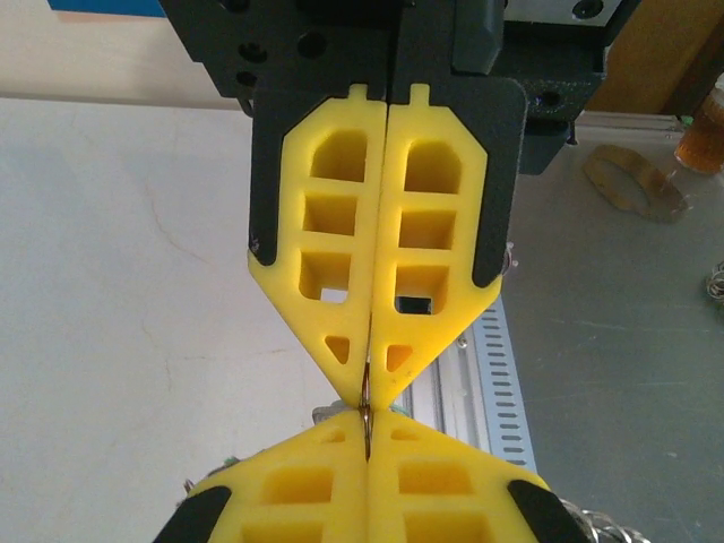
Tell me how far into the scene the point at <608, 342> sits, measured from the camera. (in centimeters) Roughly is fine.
about 48 centimeters
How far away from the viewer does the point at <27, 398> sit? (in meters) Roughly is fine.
about 0.42 meters
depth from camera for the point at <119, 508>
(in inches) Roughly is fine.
about 14 inches
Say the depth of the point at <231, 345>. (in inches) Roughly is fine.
about 18 inches
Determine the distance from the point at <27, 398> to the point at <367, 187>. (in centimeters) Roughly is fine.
about 48 centimeters
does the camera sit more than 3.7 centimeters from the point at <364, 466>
yes
